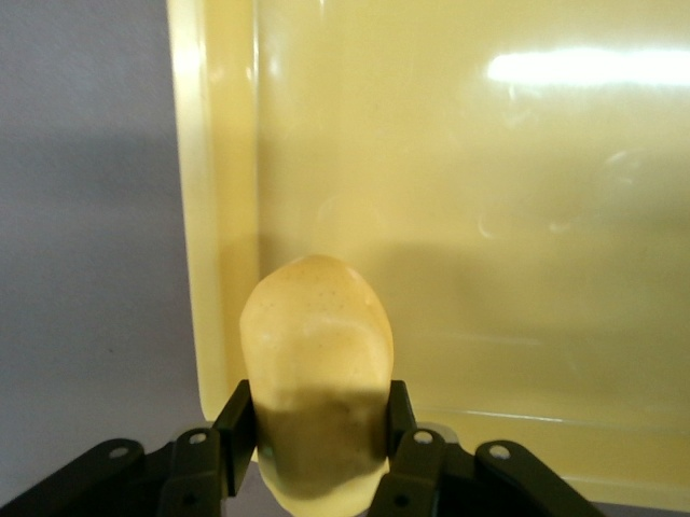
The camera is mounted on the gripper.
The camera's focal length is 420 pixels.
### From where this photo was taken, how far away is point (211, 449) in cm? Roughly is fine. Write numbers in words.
eleven centimetres

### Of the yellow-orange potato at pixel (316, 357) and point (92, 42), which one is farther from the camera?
point (92, 42)

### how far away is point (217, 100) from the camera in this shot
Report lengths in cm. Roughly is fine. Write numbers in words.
eighteen centimetres

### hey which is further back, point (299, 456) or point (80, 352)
point (80, 352)

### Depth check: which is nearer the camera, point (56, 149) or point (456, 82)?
point (456, 82)

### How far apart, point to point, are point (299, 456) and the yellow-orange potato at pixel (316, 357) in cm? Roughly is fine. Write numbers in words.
three centimetres

